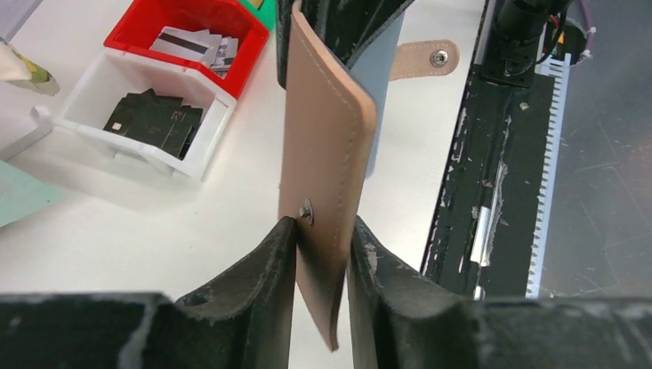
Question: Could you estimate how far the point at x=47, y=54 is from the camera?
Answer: 0.590 m.

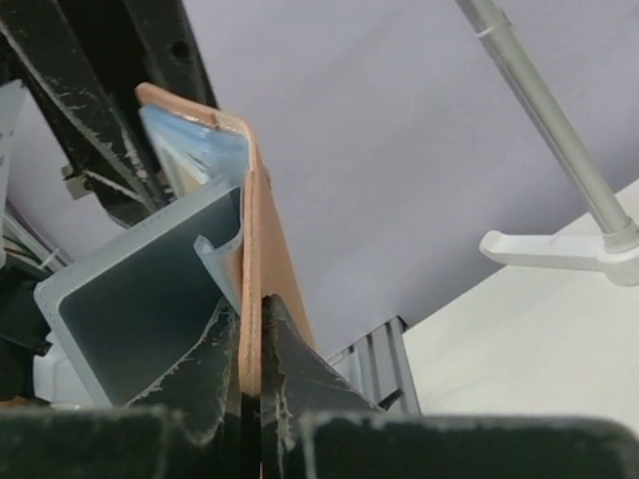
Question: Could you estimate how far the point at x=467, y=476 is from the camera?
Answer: 0.033 m.

